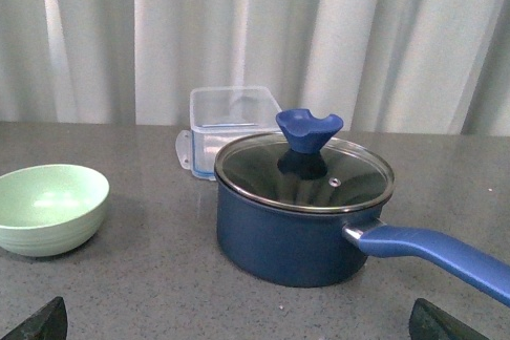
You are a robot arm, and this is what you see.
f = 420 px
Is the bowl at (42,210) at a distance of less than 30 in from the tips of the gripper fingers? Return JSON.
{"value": true}
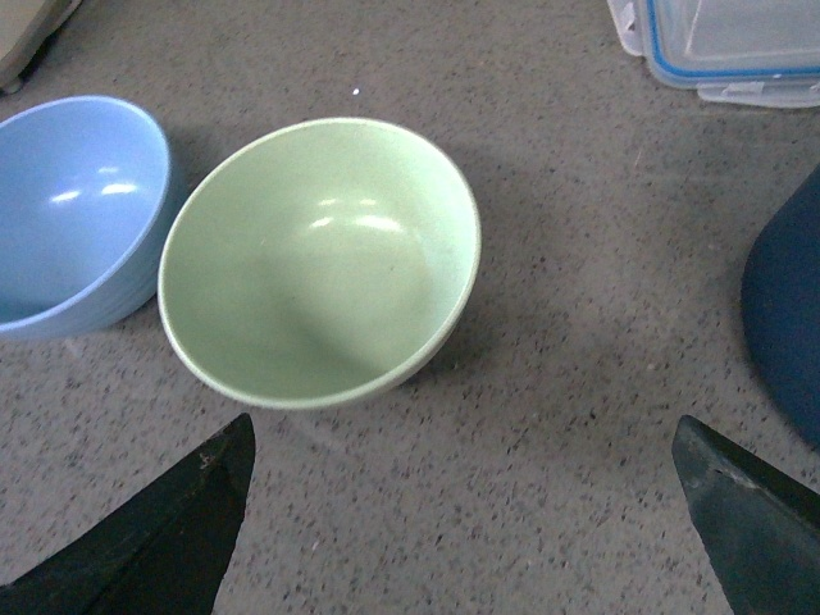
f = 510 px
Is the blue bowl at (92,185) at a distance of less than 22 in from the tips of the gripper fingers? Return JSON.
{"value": true}
